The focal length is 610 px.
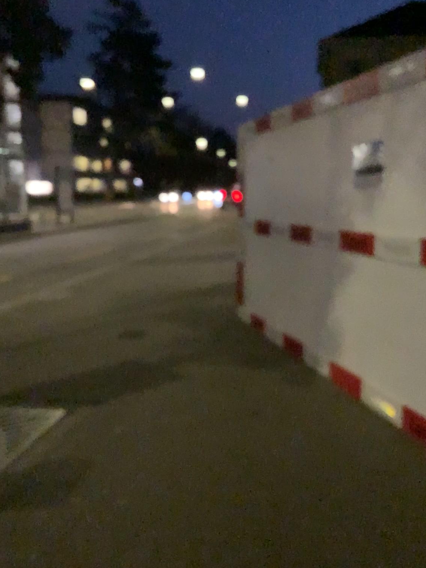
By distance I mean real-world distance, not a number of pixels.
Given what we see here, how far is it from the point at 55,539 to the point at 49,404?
1.68m

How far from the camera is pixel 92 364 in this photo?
197 inches

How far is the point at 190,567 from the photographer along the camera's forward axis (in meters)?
2.31

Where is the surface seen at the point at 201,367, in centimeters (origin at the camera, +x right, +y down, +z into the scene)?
(-9, 66, 493)

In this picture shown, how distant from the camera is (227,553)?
239 cm

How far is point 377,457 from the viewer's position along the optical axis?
320cm

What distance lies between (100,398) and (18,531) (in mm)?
1644

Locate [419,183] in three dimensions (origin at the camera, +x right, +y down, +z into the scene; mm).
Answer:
(1125, -546, 3328)

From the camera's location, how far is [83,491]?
2910 mm

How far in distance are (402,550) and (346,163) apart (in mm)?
2569

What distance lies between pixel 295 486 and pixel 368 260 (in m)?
1.62

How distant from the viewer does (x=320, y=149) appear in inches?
179

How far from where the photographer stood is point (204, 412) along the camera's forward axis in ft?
12.9

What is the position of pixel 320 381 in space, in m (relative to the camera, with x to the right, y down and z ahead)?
(0.80, 0.72, 4.59)

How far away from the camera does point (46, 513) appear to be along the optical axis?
271 centimetres

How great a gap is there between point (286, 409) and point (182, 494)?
4.13 ft

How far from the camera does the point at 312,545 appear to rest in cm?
243
